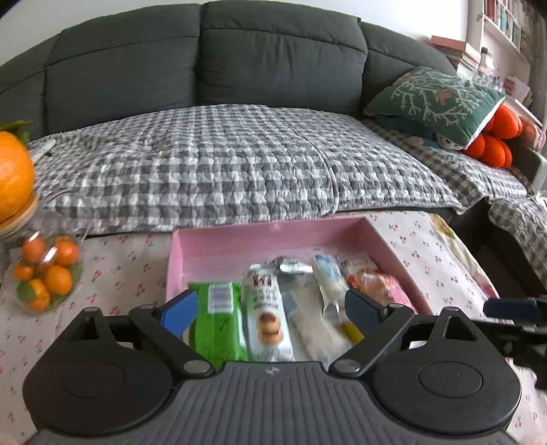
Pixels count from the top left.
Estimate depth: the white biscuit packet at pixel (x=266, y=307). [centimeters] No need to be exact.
23
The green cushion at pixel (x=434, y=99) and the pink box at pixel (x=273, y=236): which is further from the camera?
green cushion
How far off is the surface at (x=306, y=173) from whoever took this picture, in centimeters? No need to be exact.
38
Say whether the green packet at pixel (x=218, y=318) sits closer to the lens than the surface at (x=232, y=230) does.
yes
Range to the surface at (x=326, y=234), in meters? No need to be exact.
0.33
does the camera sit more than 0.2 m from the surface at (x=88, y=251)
yes
